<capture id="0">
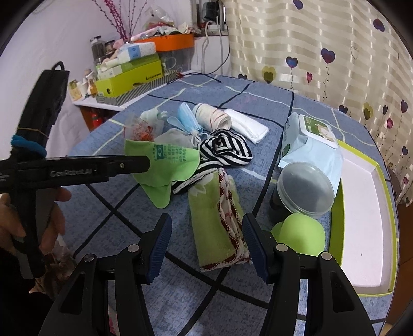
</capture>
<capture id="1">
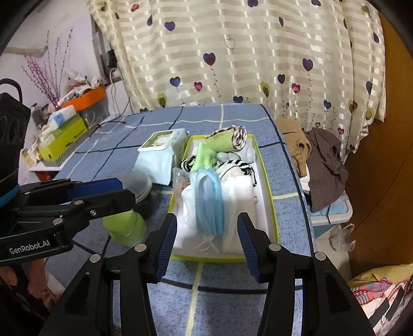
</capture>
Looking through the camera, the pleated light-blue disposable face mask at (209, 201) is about 18.1 centimeters away.
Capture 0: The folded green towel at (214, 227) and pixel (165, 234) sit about 6.2 centimeters from each other.
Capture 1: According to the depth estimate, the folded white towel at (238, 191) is 19.3 centimeters from the camera.
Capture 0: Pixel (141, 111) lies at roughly 38.8 centimeters from the camera.
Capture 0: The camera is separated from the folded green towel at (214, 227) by 14.9 centimeters.
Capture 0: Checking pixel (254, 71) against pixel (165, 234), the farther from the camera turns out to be pixel (254, 71).
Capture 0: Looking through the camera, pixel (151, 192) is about 20.9 centimeters away.
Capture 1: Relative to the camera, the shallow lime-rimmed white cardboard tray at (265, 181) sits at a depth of 25.9 centimeters.
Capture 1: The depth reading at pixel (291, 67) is 51.2 centimeters.
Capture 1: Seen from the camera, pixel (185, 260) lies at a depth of 20.2 centimeters.
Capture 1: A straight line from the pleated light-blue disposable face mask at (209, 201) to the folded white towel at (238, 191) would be 4.0 centimeters long.
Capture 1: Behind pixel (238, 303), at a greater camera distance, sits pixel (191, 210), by 7.0 centimeters.
